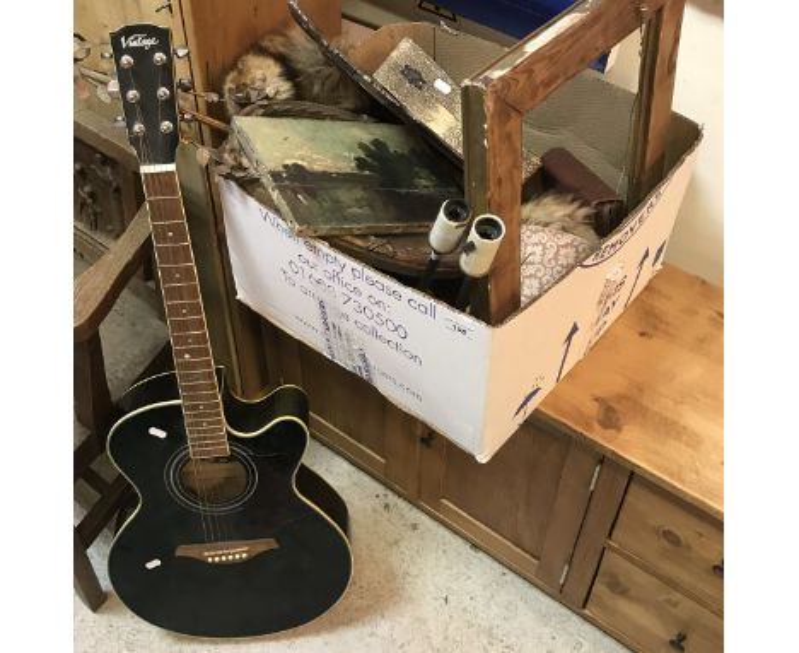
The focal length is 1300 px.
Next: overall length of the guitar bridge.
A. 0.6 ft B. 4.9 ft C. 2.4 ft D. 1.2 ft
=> A
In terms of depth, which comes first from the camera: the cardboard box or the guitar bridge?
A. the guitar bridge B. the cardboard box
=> B
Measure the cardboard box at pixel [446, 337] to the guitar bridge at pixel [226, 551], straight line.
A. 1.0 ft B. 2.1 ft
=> B
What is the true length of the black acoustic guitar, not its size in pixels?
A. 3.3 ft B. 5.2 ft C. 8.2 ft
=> A
